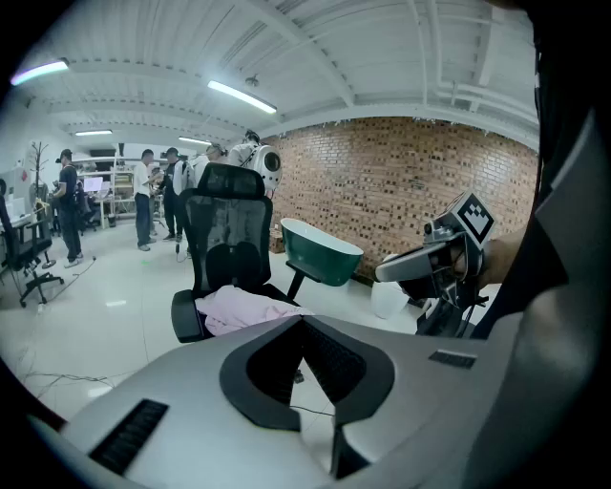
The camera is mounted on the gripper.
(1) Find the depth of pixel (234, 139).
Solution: 4.12 m
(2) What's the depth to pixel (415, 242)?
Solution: 1.57 m
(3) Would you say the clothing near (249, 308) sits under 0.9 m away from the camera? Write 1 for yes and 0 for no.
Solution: 1
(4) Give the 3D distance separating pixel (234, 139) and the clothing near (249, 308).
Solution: 5.62 m
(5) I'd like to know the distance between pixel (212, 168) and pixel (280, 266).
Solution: 1.65 m
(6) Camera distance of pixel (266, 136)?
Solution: 3.12 m
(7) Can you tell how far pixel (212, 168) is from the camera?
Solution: 0.57 m
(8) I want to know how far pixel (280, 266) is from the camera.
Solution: 2.05 m
